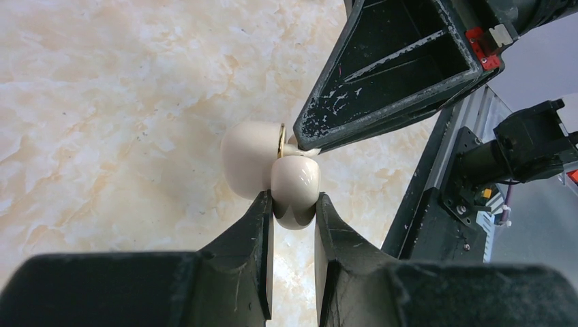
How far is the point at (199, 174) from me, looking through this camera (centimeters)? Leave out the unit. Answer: 27.5
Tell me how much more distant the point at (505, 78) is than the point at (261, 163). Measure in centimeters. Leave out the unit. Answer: 50.6
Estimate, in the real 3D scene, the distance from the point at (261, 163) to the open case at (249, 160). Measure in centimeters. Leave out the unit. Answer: 0.6
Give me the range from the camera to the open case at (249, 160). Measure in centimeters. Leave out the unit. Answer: 13.8
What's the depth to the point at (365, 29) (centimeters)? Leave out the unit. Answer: 14.0
